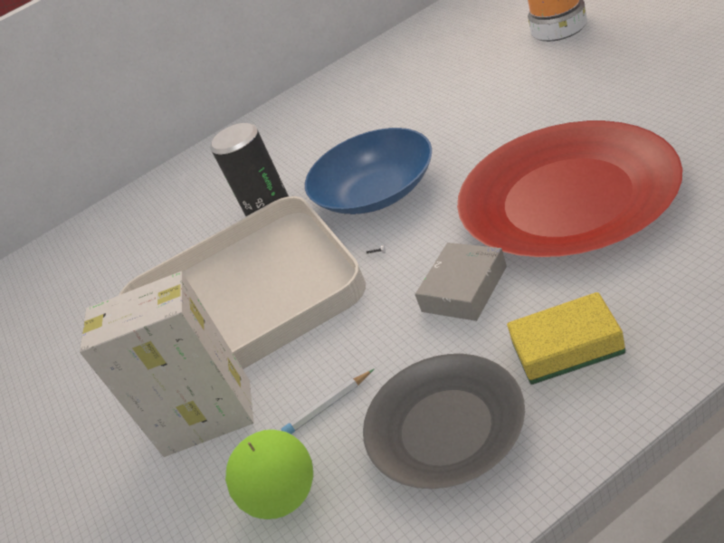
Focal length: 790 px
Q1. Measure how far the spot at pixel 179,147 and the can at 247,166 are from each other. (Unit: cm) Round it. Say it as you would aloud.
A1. thirty-four centimetres

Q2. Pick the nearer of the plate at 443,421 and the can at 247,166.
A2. the plate

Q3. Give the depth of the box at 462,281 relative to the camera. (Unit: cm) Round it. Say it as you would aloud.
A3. eighty-one centimetres

